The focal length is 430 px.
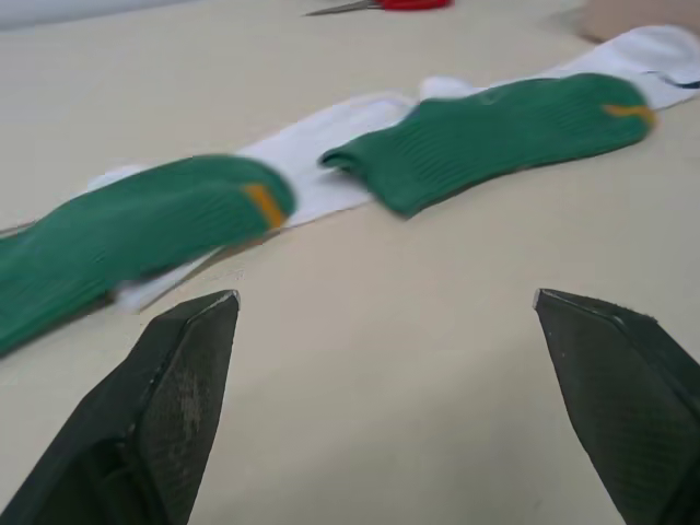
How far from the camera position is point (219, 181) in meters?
0.228

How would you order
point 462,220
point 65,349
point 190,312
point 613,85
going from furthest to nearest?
point 613,85 → point 462,220 → point 65,349 → point 190,312

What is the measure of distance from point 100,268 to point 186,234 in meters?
0.041

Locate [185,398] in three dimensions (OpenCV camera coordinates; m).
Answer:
(-0.026, 0.022, 0.068)

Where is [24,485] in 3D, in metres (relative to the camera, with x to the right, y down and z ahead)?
(-0.041, 0.028, 0.053)

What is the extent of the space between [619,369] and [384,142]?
0.645 ft

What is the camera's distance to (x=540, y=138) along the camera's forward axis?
0.877 feet

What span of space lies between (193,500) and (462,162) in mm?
221

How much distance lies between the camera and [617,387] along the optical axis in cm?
7.1

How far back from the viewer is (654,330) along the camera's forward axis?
0.232ft

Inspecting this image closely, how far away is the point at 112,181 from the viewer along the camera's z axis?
0.259 m

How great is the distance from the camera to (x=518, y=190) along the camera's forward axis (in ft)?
0.804

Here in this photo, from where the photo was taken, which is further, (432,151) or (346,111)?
(346,111)

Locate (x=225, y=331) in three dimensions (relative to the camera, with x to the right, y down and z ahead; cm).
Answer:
(-2.7, 1.6, 9.4)

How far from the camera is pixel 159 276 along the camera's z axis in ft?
0.671

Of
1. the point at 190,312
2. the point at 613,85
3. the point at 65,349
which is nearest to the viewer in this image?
the point at 190,312

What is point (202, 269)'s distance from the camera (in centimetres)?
21.1

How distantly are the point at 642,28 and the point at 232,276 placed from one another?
1.239 feet

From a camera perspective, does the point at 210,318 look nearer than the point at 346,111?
Yes

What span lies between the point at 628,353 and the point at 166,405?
0.071 metres

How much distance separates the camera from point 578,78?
0.961ft

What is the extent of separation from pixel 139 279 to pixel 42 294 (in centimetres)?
4.0

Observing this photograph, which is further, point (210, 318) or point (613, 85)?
point (613, 85)
